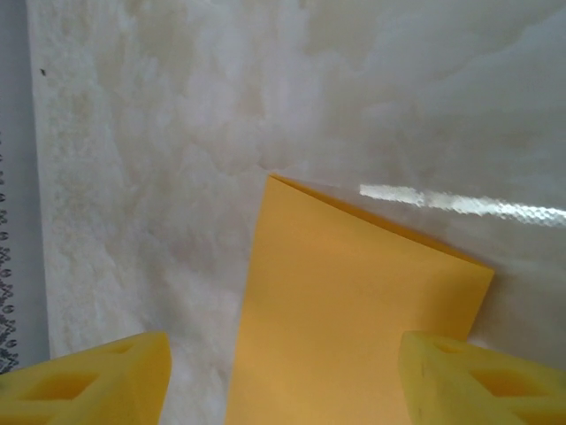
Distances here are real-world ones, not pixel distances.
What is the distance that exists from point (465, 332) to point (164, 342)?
0.276 ft

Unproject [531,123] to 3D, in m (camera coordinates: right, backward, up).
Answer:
(0.062, -0.086, 0.023)

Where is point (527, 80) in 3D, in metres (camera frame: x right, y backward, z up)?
(0.061, -0.086, 0.034)

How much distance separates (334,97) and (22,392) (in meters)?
0.12

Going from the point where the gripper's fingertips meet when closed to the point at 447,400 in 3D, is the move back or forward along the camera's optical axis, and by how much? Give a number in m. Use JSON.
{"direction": "back", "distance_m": 0.026}

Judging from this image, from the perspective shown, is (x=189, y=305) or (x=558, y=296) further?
(x=189, y=305)

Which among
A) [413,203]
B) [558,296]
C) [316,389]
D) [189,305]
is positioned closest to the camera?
[558,296]

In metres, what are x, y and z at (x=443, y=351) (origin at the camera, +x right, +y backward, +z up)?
(0.036, -0.078, -0.031)

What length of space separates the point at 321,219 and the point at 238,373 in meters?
0.10

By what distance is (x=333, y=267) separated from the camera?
0.432ft

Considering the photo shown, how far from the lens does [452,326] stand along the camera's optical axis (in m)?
0.10

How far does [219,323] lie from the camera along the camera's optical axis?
19.1 cm

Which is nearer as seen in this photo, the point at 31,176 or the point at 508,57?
the point at 508,57

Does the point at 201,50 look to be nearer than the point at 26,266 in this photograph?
Yes

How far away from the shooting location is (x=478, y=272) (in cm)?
9.6

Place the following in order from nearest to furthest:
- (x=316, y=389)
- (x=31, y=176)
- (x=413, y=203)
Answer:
(x=413, y=203), (x=316, y=389), (x=31, y=176)

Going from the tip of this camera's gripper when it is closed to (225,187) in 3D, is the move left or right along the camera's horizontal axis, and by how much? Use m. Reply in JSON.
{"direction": "left", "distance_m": 0.030}

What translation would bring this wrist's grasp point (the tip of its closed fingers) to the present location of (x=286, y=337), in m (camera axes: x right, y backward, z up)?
(0.001, -0.060, -0.018)

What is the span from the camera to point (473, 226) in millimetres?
97

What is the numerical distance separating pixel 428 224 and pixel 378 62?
0.06 m

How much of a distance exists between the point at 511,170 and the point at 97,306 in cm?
36.7

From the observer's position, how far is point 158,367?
0.284ft

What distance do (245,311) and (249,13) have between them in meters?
0.14

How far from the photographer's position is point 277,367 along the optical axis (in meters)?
0.16

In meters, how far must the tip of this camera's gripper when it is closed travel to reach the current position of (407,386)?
0.03

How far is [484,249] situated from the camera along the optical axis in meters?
0.10

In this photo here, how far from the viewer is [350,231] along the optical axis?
0.13 metres
